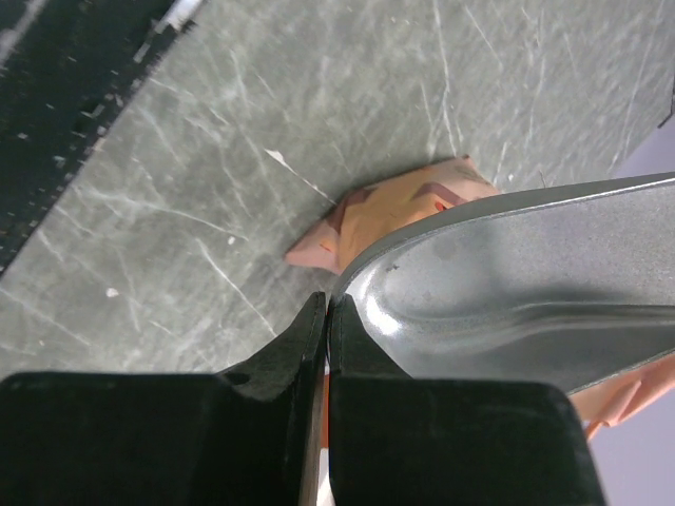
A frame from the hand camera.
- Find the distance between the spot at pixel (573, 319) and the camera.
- 161 mm from the camera.
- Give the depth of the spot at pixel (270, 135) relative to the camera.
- About 340 mm.
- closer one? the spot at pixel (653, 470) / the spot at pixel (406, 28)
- The closer one is the spot at pixel (406, 28).
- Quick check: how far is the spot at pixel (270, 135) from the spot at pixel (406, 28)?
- About 148 mm apart.
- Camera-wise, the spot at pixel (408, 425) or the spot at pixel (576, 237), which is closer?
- The spot at pixel (408, 425) is closer.
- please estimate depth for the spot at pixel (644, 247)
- Its depth is about 143 mm.
